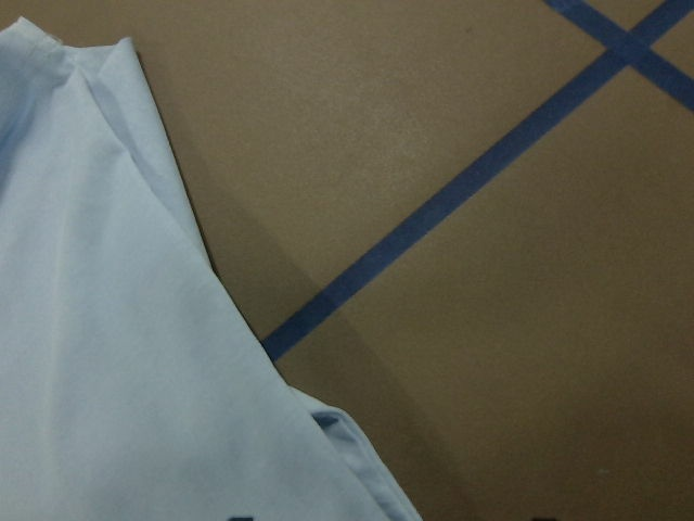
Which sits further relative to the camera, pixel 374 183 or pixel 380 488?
pixel 374 183

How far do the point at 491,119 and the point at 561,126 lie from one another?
0.026 m

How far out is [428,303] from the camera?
0.604 ft

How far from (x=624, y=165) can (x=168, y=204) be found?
178 mm

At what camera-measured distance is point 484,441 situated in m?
0.167

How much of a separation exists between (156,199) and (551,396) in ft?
0.563

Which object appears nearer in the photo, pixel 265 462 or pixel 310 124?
pixel 265 462

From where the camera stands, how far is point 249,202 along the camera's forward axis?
0.215m

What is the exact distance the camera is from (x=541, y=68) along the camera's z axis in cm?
19.8

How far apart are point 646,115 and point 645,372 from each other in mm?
93

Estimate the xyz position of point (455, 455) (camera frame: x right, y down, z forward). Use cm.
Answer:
(3.6, 6.6, 16.8)

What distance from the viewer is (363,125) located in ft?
0.694

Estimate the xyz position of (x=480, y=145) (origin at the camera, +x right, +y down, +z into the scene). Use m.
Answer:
(0.052, -0.044, 0.196)

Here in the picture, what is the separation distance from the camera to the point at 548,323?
17.2 cm

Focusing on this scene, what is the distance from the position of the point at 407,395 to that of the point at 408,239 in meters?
0.058

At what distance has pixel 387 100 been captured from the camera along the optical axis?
0.695ft

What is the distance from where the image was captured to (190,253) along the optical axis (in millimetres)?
199

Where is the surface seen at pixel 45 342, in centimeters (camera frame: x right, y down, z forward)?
(-13.1, 3.6, 21.7)

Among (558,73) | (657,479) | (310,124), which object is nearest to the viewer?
(657,479)

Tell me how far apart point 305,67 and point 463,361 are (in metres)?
0.146

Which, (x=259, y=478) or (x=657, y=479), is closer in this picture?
(x=657, y=479)

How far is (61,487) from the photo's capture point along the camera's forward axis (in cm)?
19.8

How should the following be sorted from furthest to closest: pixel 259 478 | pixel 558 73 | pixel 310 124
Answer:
1. pixel 310 124
2. pixel 558 73
3. pixel 259 478
